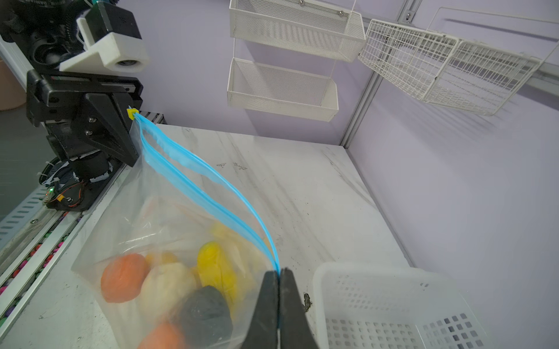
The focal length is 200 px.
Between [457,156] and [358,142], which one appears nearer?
[457,156]

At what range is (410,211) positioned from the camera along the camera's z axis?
1.678ft

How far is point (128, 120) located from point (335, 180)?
1.826 feet

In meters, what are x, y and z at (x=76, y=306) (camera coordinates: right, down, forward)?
(-0.305, 0.197, 0.298)

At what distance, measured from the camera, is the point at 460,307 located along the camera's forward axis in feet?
1.041

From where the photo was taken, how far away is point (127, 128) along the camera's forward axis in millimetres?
229

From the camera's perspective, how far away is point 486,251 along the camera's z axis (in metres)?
0.351

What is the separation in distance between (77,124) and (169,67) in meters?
0.471

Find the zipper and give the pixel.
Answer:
[178,157]

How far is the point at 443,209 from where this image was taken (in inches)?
16.93

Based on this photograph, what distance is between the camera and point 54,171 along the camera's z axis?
1.507 ft

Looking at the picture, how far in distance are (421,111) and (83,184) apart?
2.717 feet

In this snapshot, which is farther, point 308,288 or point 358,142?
point 358,142

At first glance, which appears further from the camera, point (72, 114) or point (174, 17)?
point (174, 17)

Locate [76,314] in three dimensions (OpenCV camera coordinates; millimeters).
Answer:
(-297, 204, 292)

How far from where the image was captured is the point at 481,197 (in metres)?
0.366

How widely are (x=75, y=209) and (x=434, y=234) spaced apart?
77.4cm

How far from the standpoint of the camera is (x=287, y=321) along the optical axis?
0.208 ft
